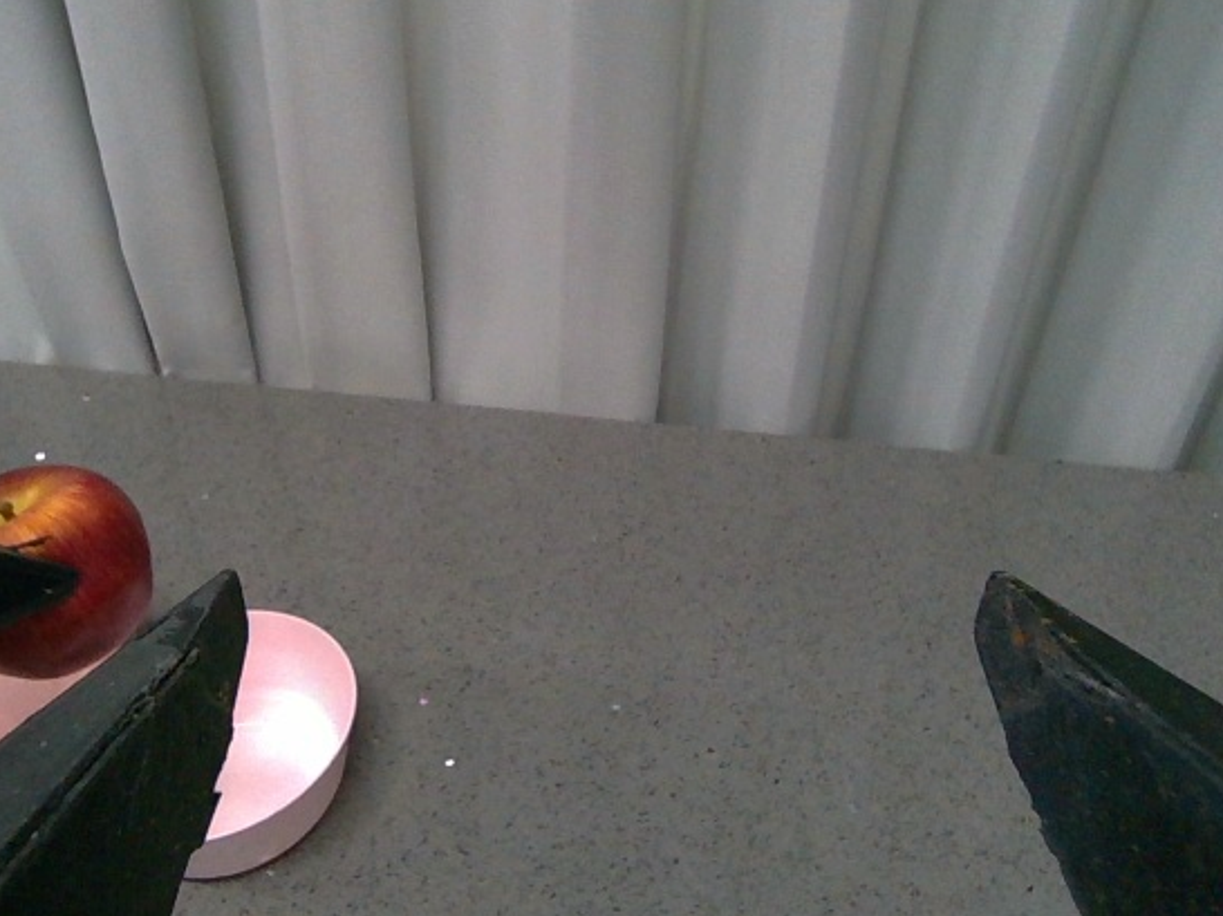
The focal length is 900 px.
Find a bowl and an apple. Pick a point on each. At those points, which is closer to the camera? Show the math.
Bowl: pixel (292, 717), depth ≈ 43.1 cm
Apple: pixel (63, 516), depth ≈ 33.2 cm
Compare the depths: 33.2 < 43.1
Answer: apple
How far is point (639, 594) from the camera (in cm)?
51.6
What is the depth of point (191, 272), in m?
0.656
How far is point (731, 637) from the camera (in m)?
0.487
